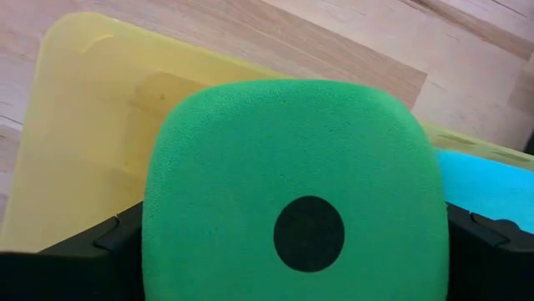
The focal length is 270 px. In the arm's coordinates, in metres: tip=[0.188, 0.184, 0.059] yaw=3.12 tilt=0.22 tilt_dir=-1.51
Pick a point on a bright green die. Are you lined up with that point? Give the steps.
Bright green die: pixel (291, 192)
Where the gripper would land: (292, 195)
Error right in the picture ≈ -0.003 m
Error up in the picture ≈ 0.014 m
Picture right, in the arm's axes = (cos(yaw), sin(yaw)) = (cos(3.12), sin(3.12)) = (-1.000, 0.022)
Picture up, in the arm's axes = (-sin(yaw), cos(yaw)) = (-0.022, -1.000)
Move = error right * picture right + error up * picture up = -0.003 * (-1.000, 0.022) + 0.014 * (-0.022, -1.000) = (0.003, -0.014) m
Goal = tip + move = (0.188, 0.184) + (0.003, -0.014) = (0.191, 0.170) m
Distance to move = sqrt(0.003^2 + (-0.014)^2) = 0.014 m
Lined up (within 0.02 m)? 0.014 < 0.02, so yes
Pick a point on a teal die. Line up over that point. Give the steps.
Teal die: pixel (492, 188)
Where the gripper would land: (292, 195)
Error right in the picture ≈ 0.079 m
Error up in the picture ≈ 0.004 m
Picture right, in the arm's axes = (cos(yaw), sin(yaw)) = (cos(3.12), sin(3.12)) = (-1.000, 0.022)
Picture up, in the arm's axes = (-sin(yaw), cos(yaw)) = (-0.022, -1.000)
Move = error right * picture right + error up * picture up = 0.079 * (-1.000, 0.022) + 0.004 * (-0.022, -1.000) = (-0.079, -0.002) m
Goal = tip + move = (0.188, 0.184) + (-0.079, -0.002) = (0.109, 0.182) m
Distance to move = sqrt((-0.079)^2 + (-0.002)^2) = 0.079 m
Lined up before moving (within 0.02 m)? 0.079 >= 0.02, so no
